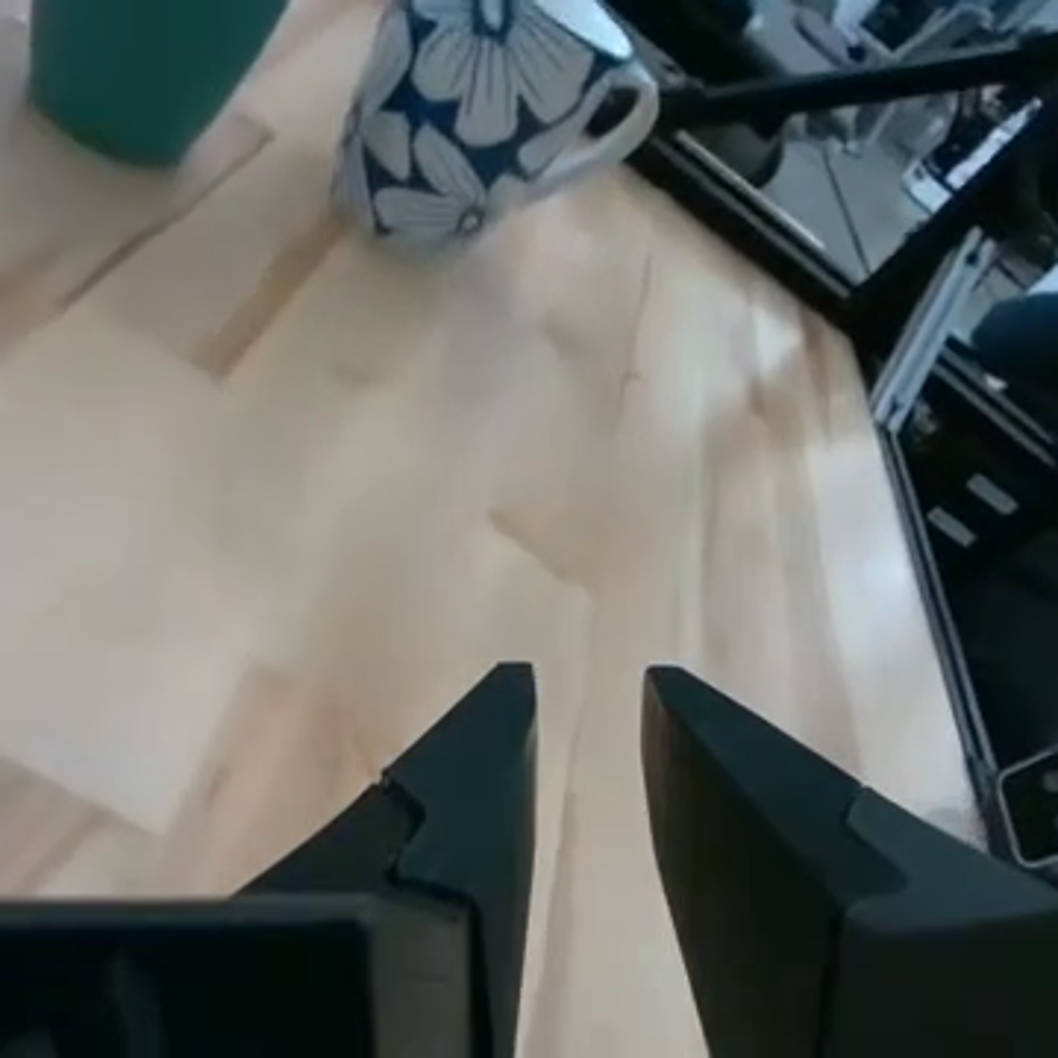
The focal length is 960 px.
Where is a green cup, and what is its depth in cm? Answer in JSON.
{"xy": [139, 60], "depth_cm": 28.2}
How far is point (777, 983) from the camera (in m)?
0.066
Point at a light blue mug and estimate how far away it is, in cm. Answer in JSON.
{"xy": [492, 74], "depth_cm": 32.3}
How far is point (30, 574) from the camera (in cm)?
20.2
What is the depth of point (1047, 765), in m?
0.350
